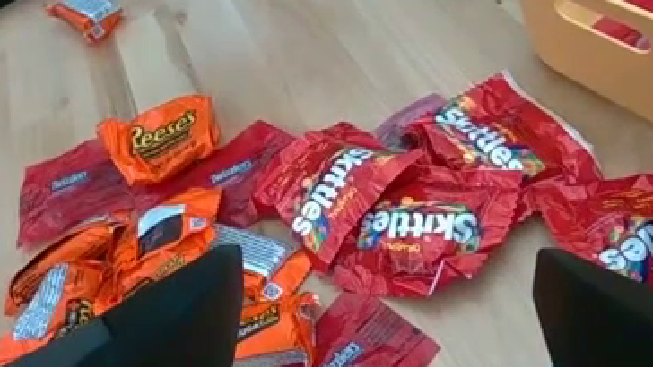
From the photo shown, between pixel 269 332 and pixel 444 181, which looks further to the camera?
pixel 444 181

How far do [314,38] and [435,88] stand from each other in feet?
0.32

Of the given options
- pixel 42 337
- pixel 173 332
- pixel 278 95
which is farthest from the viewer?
pixel 278 95

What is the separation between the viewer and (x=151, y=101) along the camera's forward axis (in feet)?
1.31

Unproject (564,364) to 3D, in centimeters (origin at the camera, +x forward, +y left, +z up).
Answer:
(9.6, -3.9, -3.0)

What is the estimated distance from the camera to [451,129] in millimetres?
296

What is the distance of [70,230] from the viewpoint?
34.6 cm

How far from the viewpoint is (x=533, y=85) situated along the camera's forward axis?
312mm

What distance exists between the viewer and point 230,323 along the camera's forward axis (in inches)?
3.82

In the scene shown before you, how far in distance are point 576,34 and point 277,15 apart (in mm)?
218

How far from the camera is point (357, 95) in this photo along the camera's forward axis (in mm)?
347

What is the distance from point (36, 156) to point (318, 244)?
0.23 metres

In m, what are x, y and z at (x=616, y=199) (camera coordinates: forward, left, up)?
(0.254, -0.128, -0.007)

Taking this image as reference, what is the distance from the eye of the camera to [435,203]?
27.3cm

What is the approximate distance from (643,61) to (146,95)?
30.6 cm

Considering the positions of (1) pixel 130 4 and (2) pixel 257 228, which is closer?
(2) pixel 257 228

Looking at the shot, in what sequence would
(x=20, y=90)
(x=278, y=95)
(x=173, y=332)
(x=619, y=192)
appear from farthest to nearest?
(x=20, y=90), (x=278, y=95), (x=619, y=192), (x=173, y=332)

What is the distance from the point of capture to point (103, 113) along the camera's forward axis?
16.06 inches

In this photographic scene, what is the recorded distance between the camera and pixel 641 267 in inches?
9.14

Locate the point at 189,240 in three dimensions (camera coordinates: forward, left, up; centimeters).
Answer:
(28.9, 6.7, -2.8)

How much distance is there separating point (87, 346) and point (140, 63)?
15.40 inches

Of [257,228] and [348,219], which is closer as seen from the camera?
[348,219]

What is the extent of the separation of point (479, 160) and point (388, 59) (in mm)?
104
